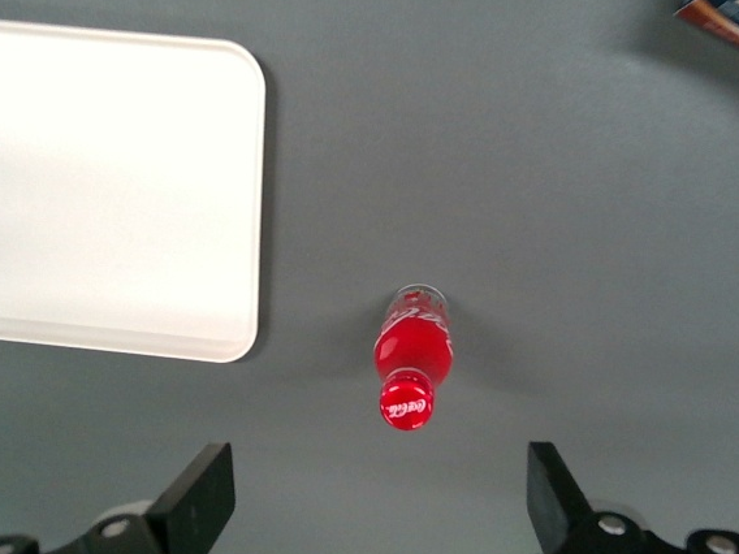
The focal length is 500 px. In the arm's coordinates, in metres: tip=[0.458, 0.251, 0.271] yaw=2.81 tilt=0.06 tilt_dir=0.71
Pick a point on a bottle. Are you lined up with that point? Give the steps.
Bottle: pixel (414, 350)
Where the gripper would land: (403, 301)
Offset right in the image ≈ 0.008 m
Offset up in the image ≈ -0.015 m
Image right, in the arm's axes = (cos(yaw), sin(yaw)) = (cos(2.81), sin(2.81)) = (-0.946, 0.326)
Image up, in the arm's axes = (-sin(yaw), cos(yaw)) = (-0.326, -0.946)
Move = offset right × image right + offset up × image up = 0.008 × (-0.946, 0.326) + (-0.015) × (-0.326, -0.946) = (-0.003, 0.017) m
Target = tip + move = (0.458, 0.251) + (-0.003, 0.017) = (0.455, 0.268) m
Length of the move = √((-0.003)² + 0.017²) = 0.017 m
Lined up (within 0.02 m)? 0.017 < 0.02, so yes
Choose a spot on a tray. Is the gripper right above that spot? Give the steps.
Tray: pixel (124, 135)
Where the gripper would land: (403, 301)
Offset right in the image ≈ -0.235 m
Offset up in the image ≈ 0.130 m
Image right, in the arm's axes = (cos(yaw), sin(yaw)) = (cos(2.81), sin(2.81)) = (-0.946, 0.326)
Image up, in the arm's axes = (-sin(yaw), cos(yaw)) = (-0.326, -0.946)
Move = offset right × image right + offset up × image up = -0.235 × (-0.946, 0.326) + 0.130 × (-0.326, -0.946) = (0.180, -0.200) m
Target = tip + move = (0.458, 0.251) + (0.180, -0.200) = (0.638, 0.051) m
Length of the move = √(0.180² + (-0.200)²) = 0.269 m
Lined up (within 0.02 m)? 0.269 ≥ 0.02, so no
